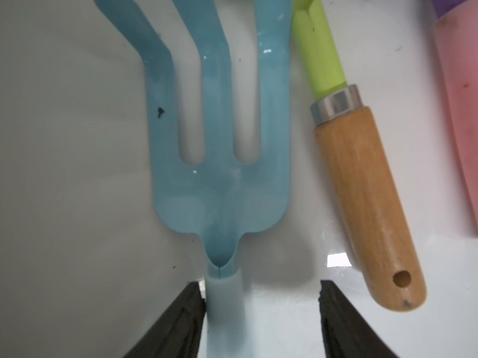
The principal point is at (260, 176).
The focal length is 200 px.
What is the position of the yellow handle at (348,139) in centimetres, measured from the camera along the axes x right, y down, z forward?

(3.3, -1.3, 7.5)

